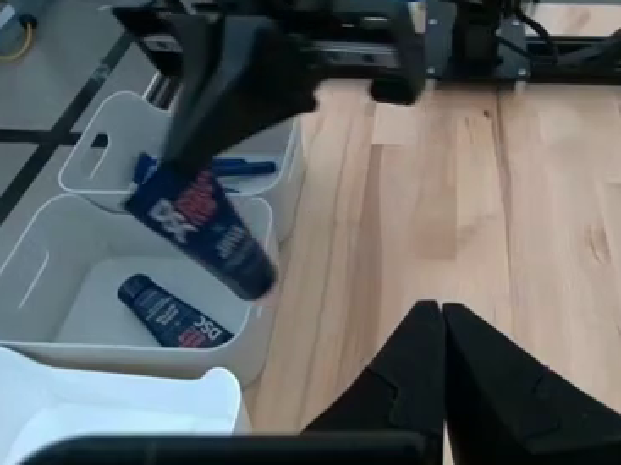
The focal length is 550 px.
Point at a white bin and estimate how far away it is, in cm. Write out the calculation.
Pixel: (54, 315)
Endpoints: (6, 261), (266, 347)
Size in the image = sqrt((266 - 6)**2 + (347 - 261)**2) = 274 px
True size ~ 20.8 cm
Depth = focal length * true size / size in the image = 550 * 20.8 / 274 = 41.8 cm
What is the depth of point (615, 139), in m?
0.590
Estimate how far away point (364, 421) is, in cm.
6.2
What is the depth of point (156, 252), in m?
0.495
